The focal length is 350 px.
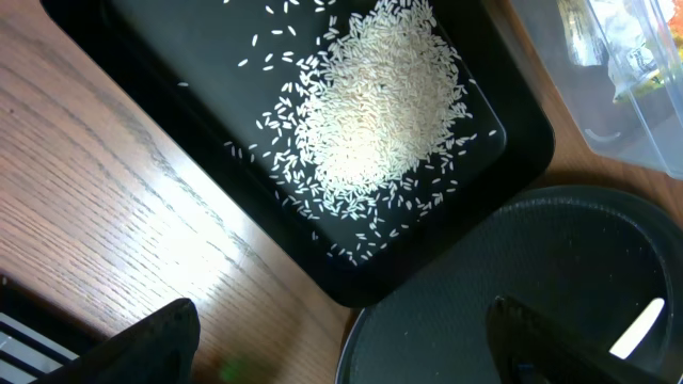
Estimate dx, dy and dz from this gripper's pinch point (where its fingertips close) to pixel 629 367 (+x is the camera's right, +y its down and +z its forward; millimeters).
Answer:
(49, -4, -36)

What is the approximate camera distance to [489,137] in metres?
0.27

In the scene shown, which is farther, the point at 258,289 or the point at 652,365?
the point at 652,365

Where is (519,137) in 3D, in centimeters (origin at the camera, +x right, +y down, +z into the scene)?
(13.0, -4.2, 25.9)

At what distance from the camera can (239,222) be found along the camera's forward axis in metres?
0.26

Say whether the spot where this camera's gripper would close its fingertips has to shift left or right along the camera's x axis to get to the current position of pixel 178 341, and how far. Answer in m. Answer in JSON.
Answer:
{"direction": "left", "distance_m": 0.040}

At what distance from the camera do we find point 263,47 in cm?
22.6

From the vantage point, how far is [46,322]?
0.25 metres

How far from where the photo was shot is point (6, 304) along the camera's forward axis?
240mm

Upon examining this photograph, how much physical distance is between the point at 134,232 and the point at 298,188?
0.400 feet

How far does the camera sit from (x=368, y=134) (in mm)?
253

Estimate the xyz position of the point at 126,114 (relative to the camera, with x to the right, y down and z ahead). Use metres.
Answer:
(-0.144, -0.051, 0.226)

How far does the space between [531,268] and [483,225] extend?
0.07m

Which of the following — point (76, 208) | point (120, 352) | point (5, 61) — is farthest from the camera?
point (76, 208)

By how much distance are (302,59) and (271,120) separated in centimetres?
4.6

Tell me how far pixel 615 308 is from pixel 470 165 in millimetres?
223

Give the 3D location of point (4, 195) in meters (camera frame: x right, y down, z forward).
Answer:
(-0.228, 0.002, 0.229)

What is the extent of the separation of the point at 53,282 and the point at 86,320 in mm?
38

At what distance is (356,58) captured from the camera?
0.24m

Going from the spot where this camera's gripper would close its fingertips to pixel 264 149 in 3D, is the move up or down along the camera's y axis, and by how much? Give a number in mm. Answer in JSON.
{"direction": "up", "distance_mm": 64}

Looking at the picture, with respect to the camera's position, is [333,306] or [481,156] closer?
[481,156]

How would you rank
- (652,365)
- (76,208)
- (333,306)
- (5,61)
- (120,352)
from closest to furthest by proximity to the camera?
(120,352)
(5,61)
(76,208)
(333,306)
(652,365)

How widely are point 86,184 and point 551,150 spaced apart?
0.33m

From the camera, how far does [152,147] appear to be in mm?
235

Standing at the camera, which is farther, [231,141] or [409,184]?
[409,184]

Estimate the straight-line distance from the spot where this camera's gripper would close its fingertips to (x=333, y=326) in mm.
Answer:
221

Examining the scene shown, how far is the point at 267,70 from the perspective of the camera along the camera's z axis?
230 mm
